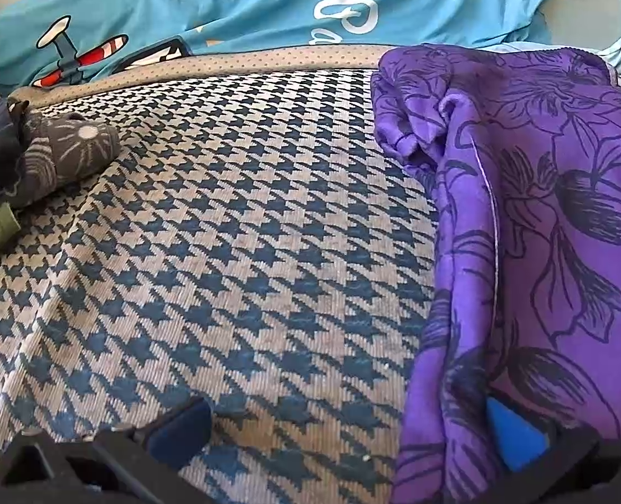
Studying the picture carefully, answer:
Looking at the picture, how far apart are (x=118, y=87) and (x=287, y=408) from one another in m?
0.454

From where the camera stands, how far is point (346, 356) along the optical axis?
165mm

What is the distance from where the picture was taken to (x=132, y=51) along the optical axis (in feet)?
1.469

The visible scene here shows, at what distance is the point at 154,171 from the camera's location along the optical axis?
287 millimetres

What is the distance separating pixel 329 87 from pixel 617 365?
33.6 cm

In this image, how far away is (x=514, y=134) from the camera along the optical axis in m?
0.229

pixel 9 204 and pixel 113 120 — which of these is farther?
pixel 113 120

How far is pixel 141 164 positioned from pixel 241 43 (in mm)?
224

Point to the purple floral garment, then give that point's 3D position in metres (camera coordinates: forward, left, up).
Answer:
(585, 267), at (0.175, -0.138, -0.004)

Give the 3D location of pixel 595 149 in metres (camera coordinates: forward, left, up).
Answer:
(0.216, -0.180, 0.073)

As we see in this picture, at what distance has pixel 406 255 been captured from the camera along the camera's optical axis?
0.211m

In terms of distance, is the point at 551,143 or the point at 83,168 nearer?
the point at 551,143

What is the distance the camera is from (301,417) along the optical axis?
0.144 m

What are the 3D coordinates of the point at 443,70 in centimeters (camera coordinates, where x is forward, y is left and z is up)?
(25.2, -8.6, 12.6)

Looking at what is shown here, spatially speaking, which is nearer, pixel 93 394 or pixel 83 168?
pixel 93 394

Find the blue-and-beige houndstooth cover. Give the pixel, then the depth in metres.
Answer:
(236, 234), 0.230 metres

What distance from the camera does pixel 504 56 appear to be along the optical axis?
349 millimetres

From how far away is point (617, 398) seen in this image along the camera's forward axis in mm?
123

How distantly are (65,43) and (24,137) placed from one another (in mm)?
309
